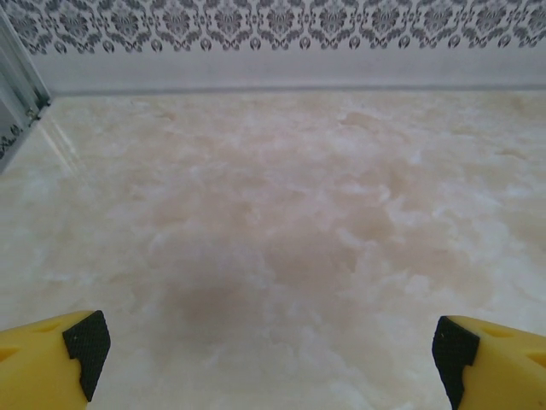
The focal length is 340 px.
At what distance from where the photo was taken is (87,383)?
85 millimetres

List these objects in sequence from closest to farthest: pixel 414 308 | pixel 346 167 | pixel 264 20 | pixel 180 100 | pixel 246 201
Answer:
pixel 414 308, pixel 246 201, pixel 346 167, pixel 264 20, pixel 180 100

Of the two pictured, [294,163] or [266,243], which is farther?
[294,163]

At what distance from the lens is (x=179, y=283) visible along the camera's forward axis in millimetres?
251

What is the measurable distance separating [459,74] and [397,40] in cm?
10.0

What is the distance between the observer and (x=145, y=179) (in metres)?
0.320

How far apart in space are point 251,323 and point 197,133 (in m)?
0.217

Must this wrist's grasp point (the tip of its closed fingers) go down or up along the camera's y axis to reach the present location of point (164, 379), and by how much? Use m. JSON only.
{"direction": "down", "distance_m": 0.073}

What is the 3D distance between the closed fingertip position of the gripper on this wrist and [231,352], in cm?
14.0

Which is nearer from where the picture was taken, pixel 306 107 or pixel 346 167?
pixel 346 167

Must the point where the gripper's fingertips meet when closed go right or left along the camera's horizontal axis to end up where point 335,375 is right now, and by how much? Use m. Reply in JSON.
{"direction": "right", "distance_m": 0.042}

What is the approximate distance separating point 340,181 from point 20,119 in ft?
1.264

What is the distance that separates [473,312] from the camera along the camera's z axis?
0.760 feet

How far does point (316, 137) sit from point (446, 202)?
140 millimetres

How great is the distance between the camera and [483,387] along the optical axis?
7.4 centimetres

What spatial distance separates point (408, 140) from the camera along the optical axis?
0.349 meters

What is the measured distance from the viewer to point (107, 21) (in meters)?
0.380

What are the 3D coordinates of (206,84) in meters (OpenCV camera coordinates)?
(-0.078, -0.159, 0.431)

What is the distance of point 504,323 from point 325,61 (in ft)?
1.095

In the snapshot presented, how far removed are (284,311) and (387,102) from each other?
285mm

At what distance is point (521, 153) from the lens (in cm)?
33.3

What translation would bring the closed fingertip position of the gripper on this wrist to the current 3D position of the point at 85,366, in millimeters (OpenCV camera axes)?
(-47, 6, -9)

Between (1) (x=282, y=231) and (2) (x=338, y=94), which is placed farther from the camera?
(2) (x=338, y=94)

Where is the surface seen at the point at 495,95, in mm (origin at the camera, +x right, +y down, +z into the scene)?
(274, -135, 400)

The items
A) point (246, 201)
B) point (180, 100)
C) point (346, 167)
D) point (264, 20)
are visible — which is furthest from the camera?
point (180, 100)

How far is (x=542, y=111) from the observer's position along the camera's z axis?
1.234ft

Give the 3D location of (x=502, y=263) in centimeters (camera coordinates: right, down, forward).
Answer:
(18.1, 4.3, 25.5)
